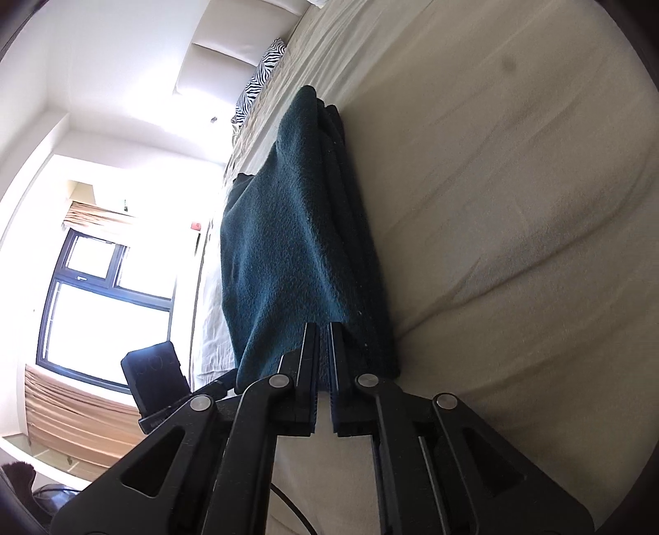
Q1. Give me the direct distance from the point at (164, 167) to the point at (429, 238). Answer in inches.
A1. Close to 101.8in.

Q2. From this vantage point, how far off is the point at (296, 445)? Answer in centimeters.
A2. 20.9cm from the camera.

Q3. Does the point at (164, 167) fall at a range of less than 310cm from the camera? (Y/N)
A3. Y.

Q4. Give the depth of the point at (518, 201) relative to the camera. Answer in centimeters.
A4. The depth is 9.7cm.

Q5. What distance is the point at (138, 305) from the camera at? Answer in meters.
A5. Roughly 2.226m.

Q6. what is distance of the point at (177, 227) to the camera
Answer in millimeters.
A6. Close to 2578mm.

